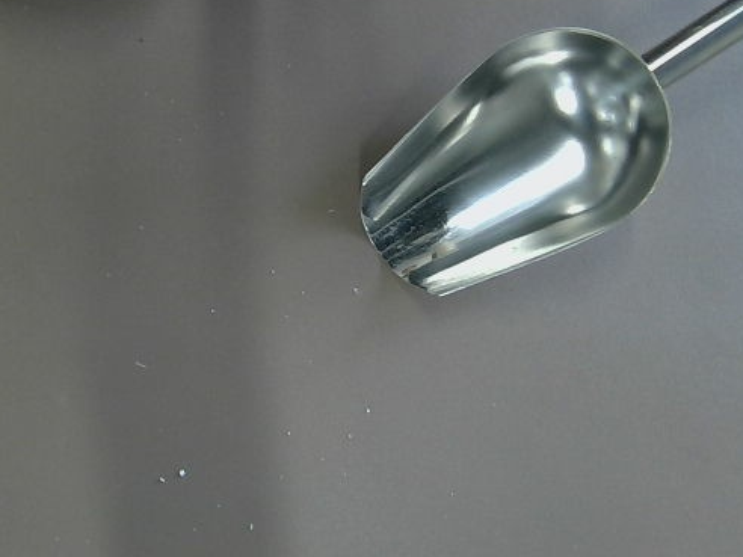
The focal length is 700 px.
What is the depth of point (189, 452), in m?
0.36
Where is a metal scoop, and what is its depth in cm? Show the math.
Position in the image: (524, 159)
Edges: (559, 30), (638, 204)
Size in pixels = sqrt((638 - 559)^2 + (204 - 30)^2) = 191 px
True size: about 8.8 cm
Distance = focal length * true size / size in pixels = 700 * 8.8 / 191 = 32.3 cm
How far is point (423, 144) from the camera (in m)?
0.34
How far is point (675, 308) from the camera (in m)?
0.36
